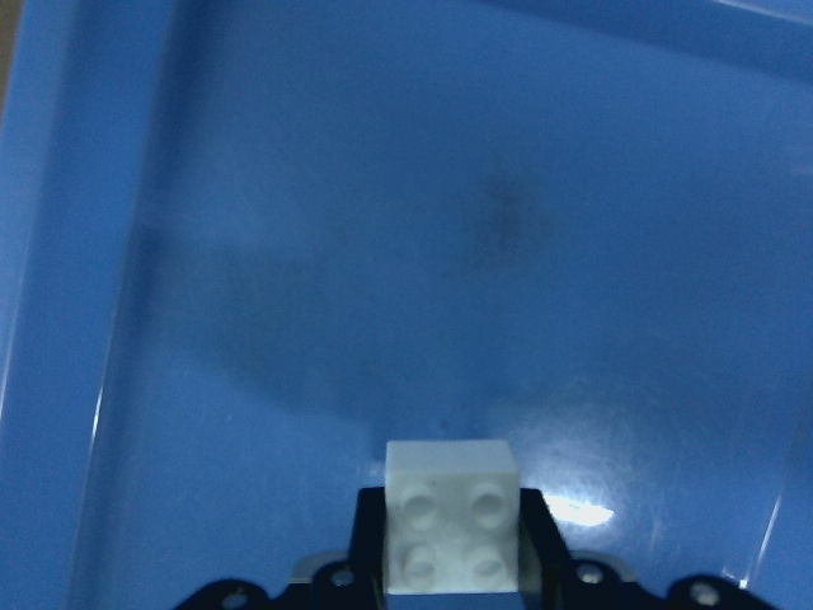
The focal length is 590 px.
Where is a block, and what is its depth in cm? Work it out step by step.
Pixel: (450, 489)
Opposite edges: (388, 517), (517, 517)
Span in pixels = 517 - 388 = 129 px
True span ≈ 3.0 cm
Depth = focal length × true span / span in pixels = 590 × 3.0 / 129 = 13.7 cm
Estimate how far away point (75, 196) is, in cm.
16.4
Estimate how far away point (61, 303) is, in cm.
16.8
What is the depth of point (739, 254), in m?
0.181
